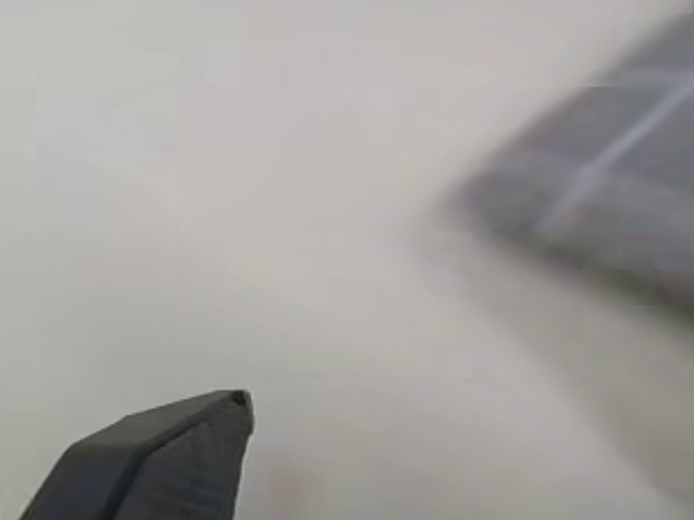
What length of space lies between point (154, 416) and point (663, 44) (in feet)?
0.584

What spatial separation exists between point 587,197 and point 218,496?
0.110 meters

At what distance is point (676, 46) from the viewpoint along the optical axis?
222mm

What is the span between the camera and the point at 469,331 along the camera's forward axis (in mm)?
155

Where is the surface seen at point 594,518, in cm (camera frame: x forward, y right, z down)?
(12.3, 3.5, 3.7)

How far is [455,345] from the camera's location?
0.500ft

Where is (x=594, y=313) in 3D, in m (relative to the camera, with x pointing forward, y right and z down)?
(0.155, 0.043, 0.009)

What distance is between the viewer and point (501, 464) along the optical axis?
0.132 metres

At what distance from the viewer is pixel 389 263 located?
0.169 meters

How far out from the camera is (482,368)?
14.8 centimetres

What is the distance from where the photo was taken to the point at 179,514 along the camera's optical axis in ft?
0.269

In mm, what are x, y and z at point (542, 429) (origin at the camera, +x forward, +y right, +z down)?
(137, 30, 27)

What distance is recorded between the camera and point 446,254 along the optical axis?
0.558 ft

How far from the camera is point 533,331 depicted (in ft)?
0.503
